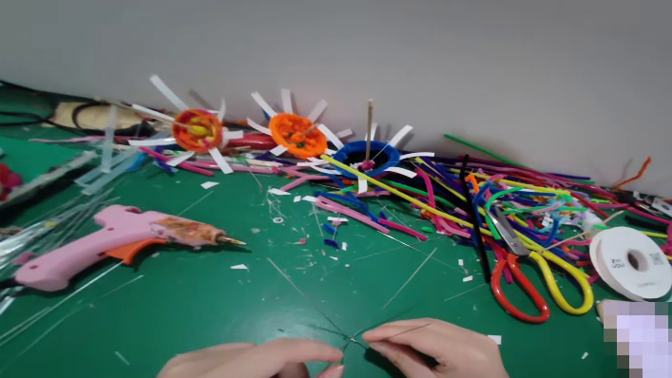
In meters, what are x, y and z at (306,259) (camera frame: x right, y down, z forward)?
(-0.030, 0.093, 0.303)

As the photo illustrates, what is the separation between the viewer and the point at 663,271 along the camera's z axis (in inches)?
10.49

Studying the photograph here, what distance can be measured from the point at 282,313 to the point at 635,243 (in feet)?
1.39

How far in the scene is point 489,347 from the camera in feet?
0.49

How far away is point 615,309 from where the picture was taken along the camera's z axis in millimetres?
231

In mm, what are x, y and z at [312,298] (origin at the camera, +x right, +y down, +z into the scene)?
(-23, 131, 262)

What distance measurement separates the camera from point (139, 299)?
0.881 feet

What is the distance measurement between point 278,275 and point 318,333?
83mm

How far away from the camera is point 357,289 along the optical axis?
266 millimetres

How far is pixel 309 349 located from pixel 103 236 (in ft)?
0.80

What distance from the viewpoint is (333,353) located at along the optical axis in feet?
0.50

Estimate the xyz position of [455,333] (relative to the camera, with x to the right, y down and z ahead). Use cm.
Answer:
(7.5, 12.3, 16.2)

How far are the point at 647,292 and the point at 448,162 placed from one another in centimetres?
34.0

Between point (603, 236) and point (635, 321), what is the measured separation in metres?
0.13

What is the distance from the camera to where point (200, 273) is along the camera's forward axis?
29.0 cm

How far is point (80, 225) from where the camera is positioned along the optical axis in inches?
13.51

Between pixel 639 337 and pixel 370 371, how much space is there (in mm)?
302

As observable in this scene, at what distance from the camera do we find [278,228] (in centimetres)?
34.2
